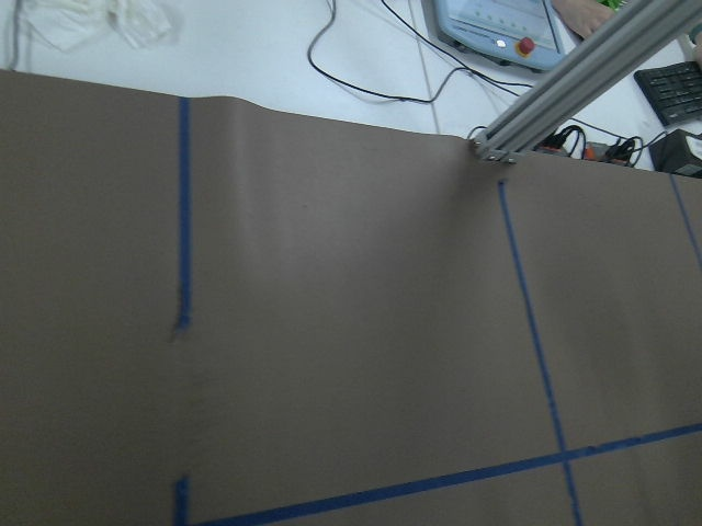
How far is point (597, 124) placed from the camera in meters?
1.01

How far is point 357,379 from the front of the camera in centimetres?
48.2

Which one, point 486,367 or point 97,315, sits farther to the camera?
point 486,367

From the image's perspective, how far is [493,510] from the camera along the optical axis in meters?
0.49

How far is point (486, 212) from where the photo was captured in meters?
0.64

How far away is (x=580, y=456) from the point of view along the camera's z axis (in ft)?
1.86

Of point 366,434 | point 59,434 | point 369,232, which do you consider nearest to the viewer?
point 59,434

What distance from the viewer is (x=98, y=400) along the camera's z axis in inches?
15.10

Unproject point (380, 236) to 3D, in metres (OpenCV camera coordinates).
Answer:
(0.031, -0.032, 0.554)

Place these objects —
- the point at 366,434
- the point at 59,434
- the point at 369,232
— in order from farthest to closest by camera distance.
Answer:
the point at 369,232, the point at 366,434, the point at 59,434

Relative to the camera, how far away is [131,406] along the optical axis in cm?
39.2

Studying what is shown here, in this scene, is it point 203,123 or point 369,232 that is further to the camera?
point 369,232

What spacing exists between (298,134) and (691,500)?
64.1 centimetres

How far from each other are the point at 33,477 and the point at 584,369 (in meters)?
0.57

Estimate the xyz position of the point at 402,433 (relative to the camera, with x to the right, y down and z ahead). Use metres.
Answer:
(0.048, 0.158, 0.482)

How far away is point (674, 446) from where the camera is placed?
636mm

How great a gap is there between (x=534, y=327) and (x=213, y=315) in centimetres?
37.5

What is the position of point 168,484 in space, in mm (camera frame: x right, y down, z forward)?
(-138, 165, 384)

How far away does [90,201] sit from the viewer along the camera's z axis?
0.43 meters

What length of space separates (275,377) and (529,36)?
85.4 cm

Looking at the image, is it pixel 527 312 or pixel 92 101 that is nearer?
pixel 92 101

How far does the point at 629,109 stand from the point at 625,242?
49.8 centimetres

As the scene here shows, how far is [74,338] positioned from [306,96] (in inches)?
18.41
